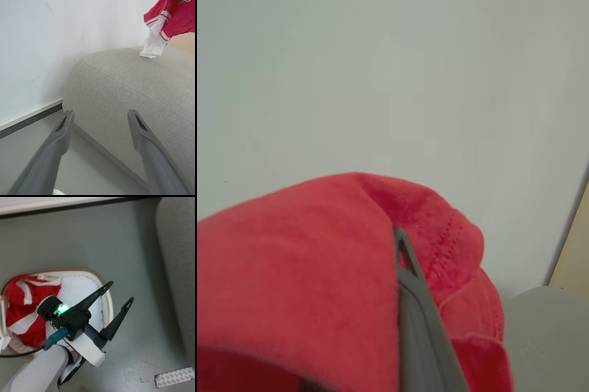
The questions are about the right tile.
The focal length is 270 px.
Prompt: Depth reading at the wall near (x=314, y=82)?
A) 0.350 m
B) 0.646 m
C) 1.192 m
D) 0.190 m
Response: A

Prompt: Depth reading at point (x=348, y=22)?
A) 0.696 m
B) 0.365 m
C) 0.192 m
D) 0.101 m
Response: B

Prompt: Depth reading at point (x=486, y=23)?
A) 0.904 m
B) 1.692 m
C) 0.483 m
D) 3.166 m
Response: C

